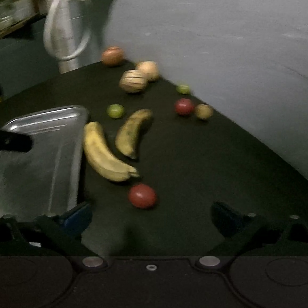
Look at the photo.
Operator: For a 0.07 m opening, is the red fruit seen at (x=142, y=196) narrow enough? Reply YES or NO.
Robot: YES
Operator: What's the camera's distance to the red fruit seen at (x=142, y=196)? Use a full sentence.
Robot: Relative to the camera, the red fruit seen at (x=142, y=196) sits at a depth of 8.8 in.
